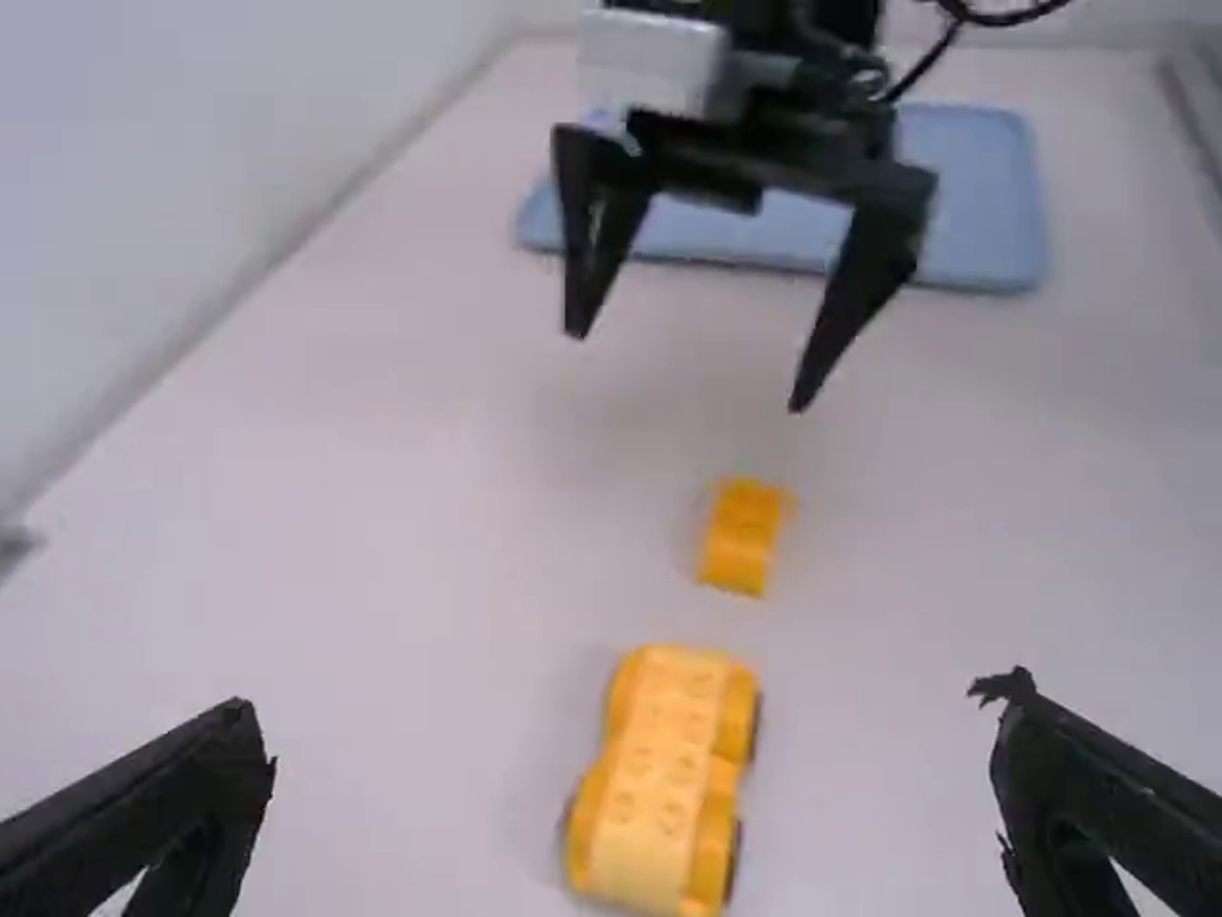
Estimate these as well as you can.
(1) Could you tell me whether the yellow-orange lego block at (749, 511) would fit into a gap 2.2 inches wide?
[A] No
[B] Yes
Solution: [B] Yes
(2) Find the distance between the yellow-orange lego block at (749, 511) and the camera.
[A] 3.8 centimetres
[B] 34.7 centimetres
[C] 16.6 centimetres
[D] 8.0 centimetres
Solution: [B] 34.7 centimetres
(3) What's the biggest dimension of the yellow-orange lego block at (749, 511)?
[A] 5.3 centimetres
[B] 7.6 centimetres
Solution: [A] 5.3 centimetres
